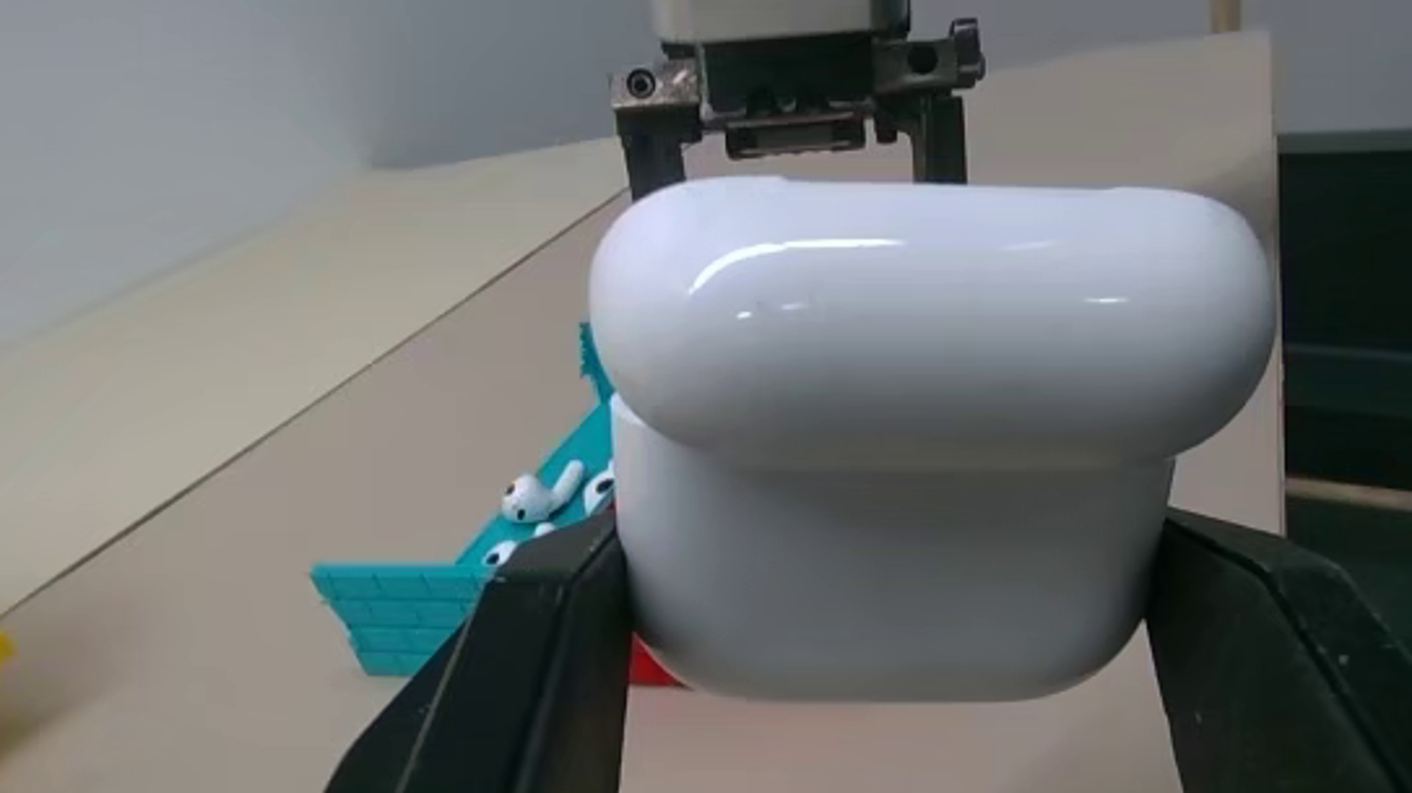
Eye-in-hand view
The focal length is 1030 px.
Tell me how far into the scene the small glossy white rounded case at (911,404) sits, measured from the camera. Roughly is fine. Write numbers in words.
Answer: Seven centimetres
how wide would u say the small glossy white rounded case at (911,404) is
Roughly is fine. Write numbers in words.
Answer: Five centimetres
